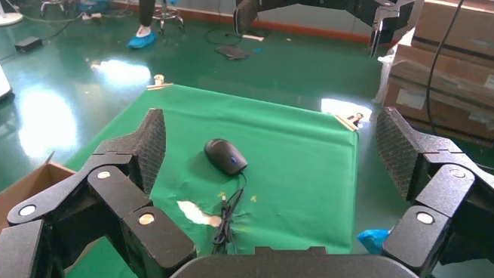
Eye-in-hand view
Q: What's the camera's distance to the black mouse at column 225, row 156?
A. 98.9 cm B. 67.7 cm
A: B. 67.7 cm
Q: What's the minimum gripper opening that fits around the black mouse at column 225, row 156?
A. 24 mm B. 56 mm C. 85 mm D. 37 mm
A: B. 56 mm
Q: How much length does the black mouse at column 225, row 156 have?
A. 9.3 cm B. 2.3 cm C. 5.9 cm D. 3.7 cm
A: A. 9.3 cm
